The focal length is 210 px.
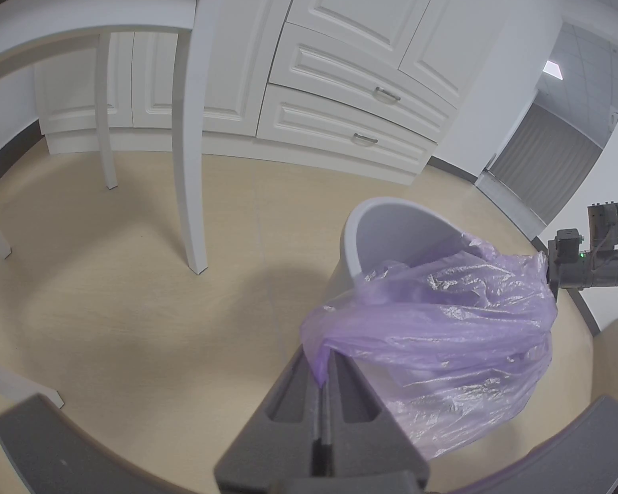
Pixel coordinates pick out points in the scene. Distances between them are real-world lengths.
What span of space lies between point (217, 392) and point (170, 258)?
24.5cm

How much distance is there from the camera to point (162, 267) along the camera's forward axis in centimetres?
32.8

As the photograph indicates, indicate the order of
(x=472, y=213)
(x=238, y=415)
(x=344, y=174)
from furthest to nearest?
(x=472, y=213)
(x=344, y=174)
(x=238, y=415)

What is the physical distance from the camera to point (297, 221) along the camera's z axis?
0.522 meters

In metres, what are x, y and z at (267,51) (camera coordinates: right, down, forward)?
(-0.122, -0.532, 0.419)

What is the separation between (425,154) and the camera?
2.718ft

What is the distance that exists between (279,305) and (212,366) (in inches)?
5.79

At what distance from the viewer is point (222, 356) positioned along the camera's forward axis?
0.268 m

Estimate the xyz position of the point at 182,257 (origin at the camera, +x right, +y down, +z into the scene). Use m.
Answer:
(-0.237, 0.021, 0.354)

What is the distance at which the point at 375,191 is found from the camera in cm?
79.2

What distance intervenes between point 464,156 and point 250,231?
218.4 centimetres

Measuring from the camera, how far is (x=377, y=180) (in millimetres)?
888

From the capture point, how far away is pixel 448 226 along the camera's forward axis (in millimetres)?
239

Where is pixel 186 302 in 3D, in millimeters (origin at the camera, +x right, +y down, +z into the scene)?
(-200, 91, 304)

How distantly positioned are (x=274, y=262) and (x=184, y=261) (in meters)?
0.174

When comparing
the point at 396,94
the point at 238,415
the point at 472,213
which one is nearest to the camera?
the point at 238,415

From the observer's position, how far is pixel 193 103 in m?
0.159

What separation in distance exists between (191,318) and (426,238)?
0.366 metres

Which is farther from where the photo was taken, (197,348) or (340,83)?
(340,83)

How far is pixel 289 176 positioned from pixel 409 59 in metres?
0.595

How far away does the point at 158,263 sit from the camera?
12.92 inches

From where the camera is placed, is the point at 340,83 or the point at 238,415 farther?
the point at 340,83

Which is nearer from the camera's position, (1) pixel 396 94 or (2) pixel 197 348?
(2) pixel 197 348
